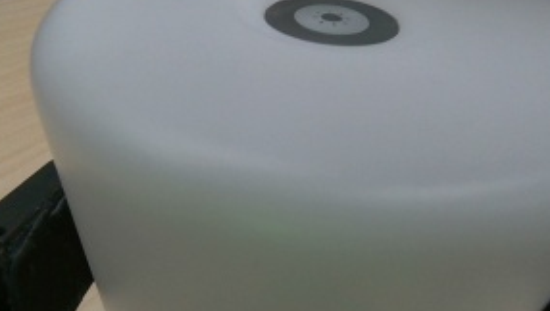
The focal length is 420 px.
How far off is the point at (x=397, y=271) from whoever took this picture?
Depth: 0.03 metres.
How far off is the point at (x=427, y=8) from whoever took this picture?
Depth: 0.05 metres.
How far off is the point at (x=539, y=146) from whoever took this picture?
Depth: 0.03 metres.
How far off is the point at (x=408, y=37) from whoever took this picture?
Depth: 0.05 metres.
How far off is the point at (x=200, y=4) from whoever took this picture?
Depth: 0.05 metres.
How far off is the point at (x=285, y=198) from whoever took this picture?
Depth: 0.03 metres.
